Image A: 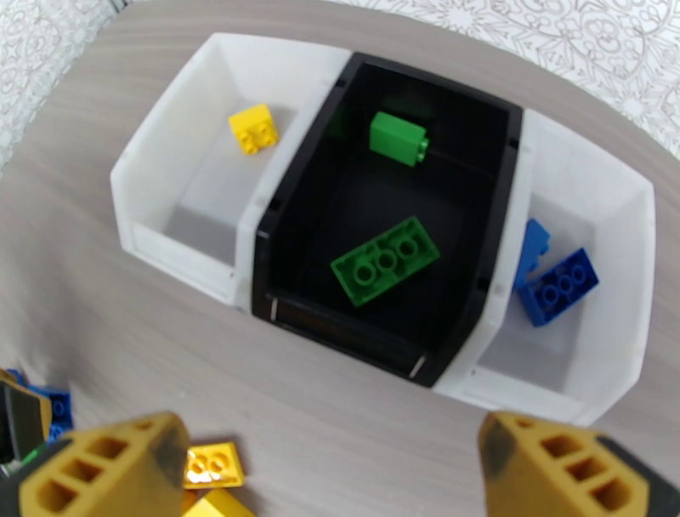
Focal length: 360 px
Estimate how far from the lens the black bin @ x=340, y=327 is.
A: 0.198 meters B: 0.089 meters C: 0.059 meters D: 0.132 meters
A
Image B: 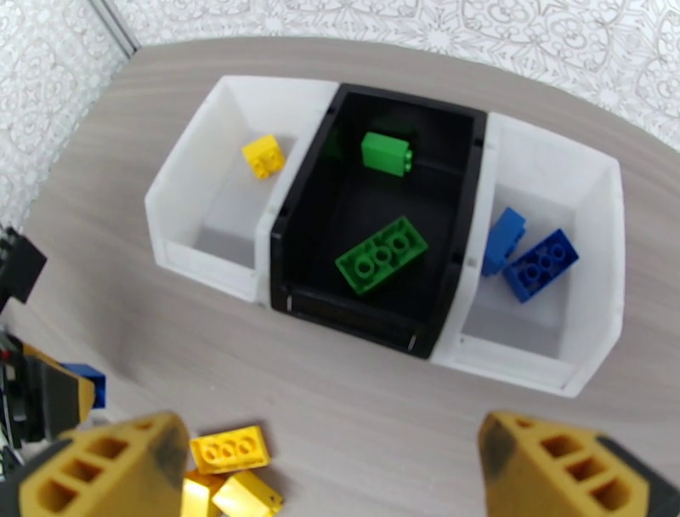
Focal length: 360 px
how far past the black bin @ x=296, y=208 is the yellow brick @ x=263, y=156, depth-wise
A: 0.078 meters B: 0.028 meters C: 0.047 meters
A
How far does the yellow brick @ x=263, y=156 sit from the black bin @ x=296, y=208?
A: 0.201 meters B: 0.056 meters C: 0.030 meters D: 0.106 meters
D
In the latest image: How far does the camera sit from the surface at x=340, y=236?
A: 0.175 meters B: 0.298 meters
B
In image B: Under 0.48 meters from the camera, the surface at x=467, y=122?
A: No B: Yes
B
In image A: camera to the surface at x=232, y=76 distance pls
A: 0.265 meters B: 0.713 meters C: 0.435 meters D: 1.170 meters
A
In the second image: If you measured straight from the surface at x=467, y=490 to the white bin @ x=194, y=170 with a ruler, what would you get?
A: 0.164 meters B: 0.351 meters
B
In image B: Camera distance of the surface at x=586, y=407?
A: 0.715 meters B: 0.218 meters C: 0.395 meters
B
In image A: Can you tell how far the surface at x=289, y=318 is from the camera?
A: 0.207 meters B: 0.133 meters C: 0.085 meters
A
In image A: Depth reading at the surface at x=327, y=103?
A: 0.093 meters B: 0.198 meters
B
